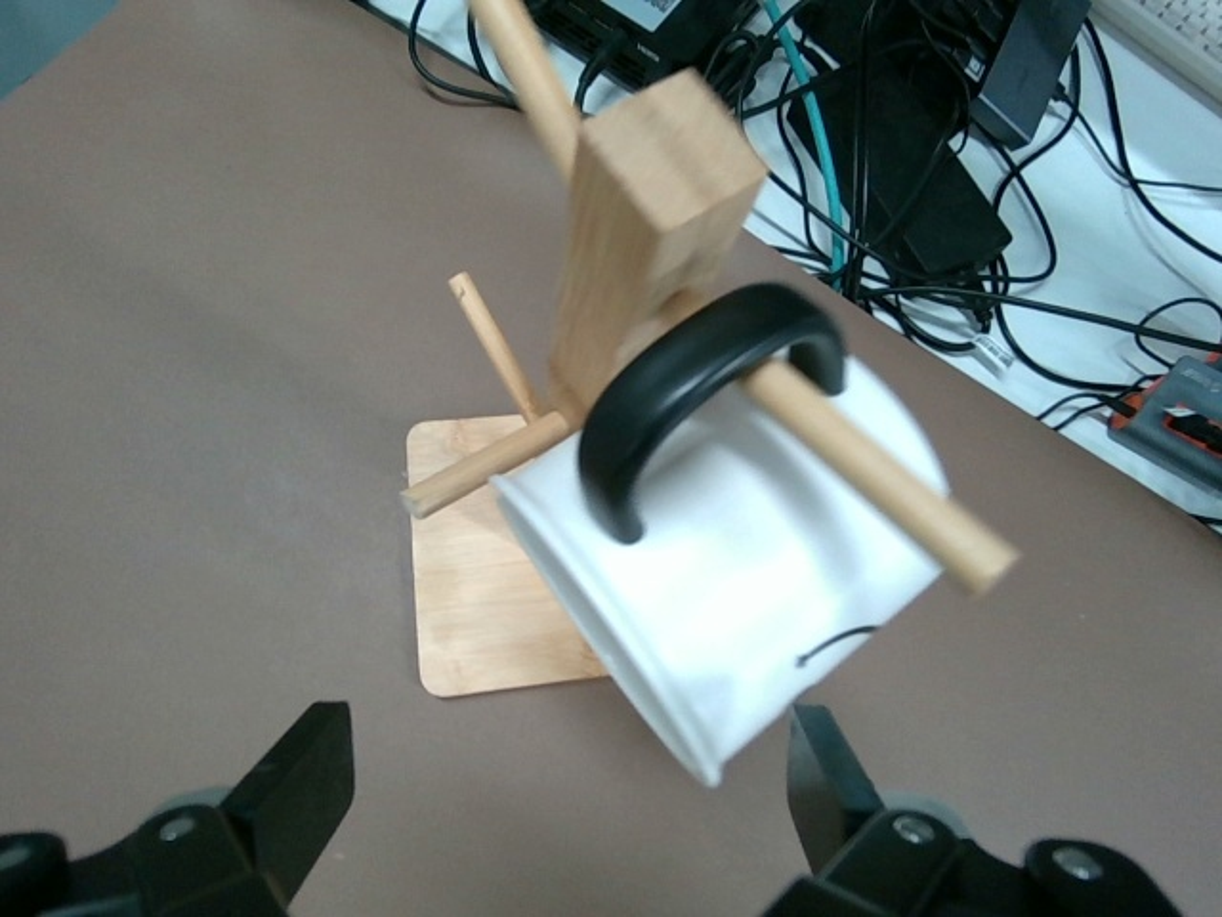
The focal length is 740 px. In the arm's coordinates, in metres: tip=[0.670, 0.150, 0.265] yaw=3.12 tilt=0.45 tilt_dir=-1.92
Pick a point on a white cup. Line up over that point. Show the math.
White cup: pixel (760, 564)
Going straight down, the gripper lands at: (530, 736)
Gap right in the image: about 0.039 m
Gap up in the image: about 0.036 m
Image right, in the arm's axes = (cos(yaw), sin(yaw)) = (cos(3.12), sin(3.12)) = (-1.000, 0.022)
Image up, in the arm's axes = (-sin(yaw), cos(yaw)) = (-0.022, -1.000)
Move = gap right * image right + gap up * image up = 0.039 * (-1.000, 0.022) + 0.036 * (-0.022, -1.000) = (-0.040, -0.035) m
Target = tip + move = (0.670, 0.150) + (-0.040, -0.035) = (0.630, 0.115) m
Length of the move = sqrt((-0.040)^2 + (-0.035)^2) = 0.053 m
Lined up already (within 0.02 m)? 0.053 >= 0.02, so no
